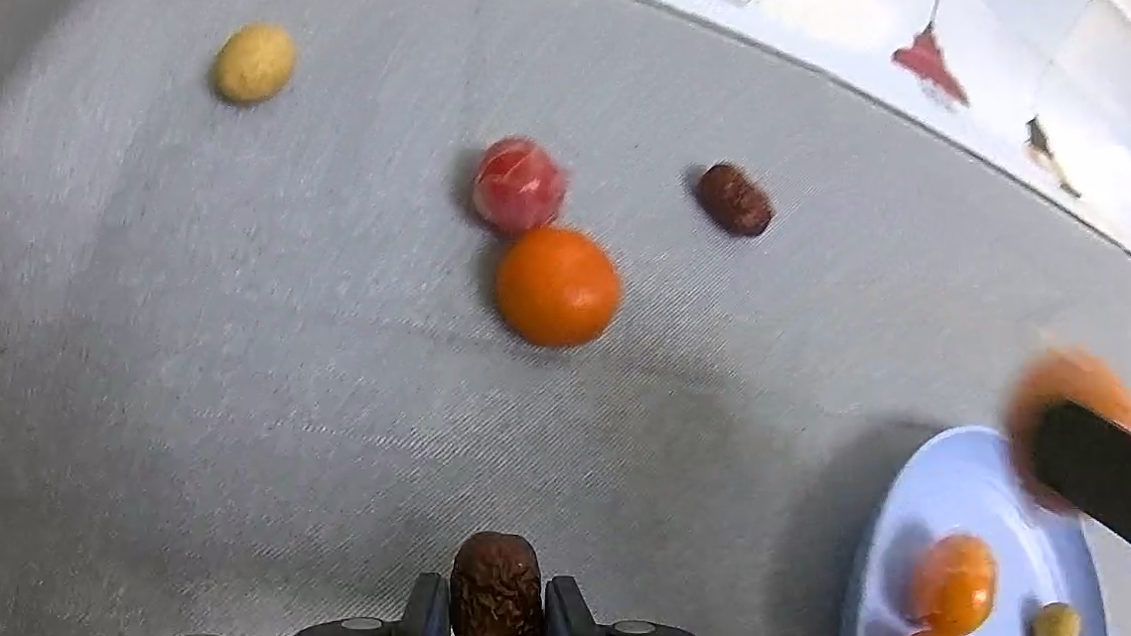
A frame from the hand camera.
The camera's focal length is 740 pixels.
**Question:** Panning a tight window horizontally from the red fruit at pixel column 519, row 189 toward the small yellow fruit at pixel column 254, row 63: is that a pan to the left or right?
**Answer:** left

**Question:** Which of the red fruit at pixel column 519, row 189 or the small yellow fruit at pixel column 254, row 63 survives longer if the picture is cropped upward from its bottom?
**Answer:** the small yellow fruit

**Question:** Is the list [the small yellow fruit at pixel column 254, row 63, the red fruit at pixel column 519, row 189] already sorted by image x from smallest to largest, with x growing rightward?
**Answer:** yes

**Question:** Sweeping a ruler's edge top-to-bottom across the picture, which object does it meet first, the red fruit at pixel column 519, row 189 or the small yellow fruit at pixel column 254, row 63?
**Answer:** the small yellow fruit

